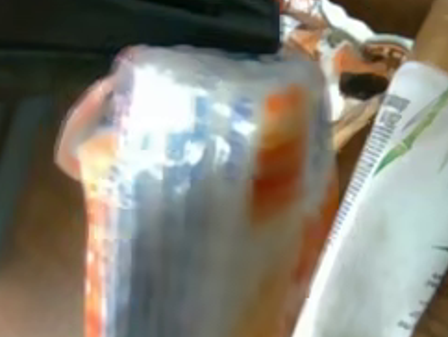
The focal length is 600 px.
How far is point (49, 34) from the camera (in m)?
0.09
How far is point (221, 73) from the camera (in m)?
0.09
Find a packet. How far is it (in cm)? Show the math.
Location: (202, 256)
Endpoints: (88, 221), (291, 284)
Size in the image = √((291 − 88)² + (284 − 221)²) = 213 px
True size ≈ 3.3 cm
Distance = focal length × true size ÷ size in the image = 600 × 3.3 ÷ 213 = 9.3 cm
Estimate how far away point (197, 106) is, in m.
0.08
